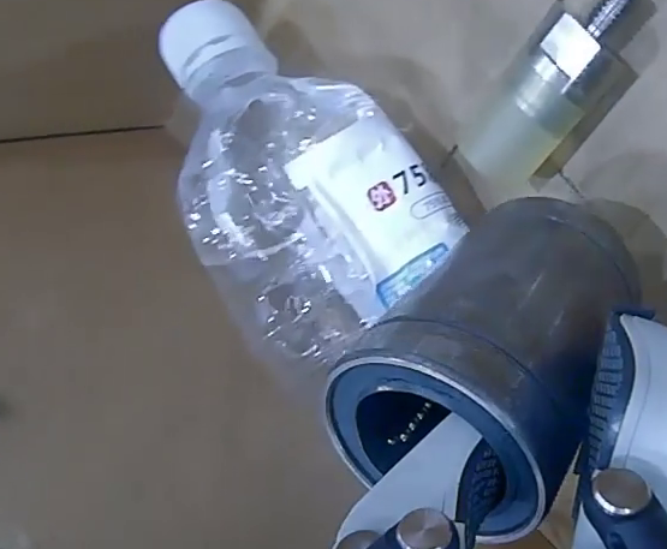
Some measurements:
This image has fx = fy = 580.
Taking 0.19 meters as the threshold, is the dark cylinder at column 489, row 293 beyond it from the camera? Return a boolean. false
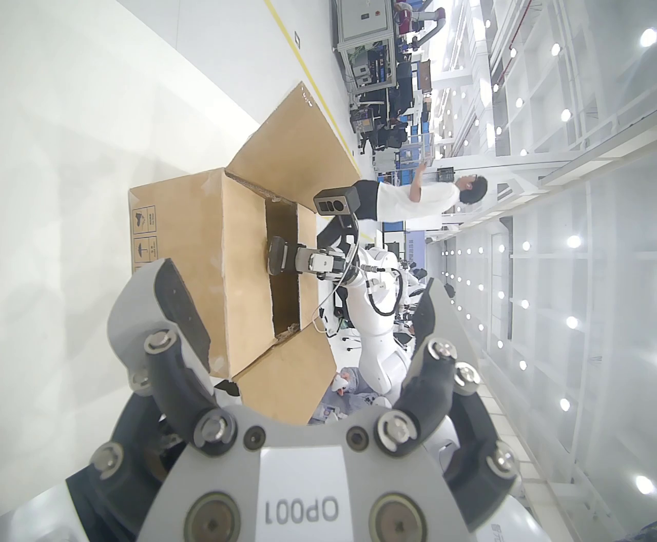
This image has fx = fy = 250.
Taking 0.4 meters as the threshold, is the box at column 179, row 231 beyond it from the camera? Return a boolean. false
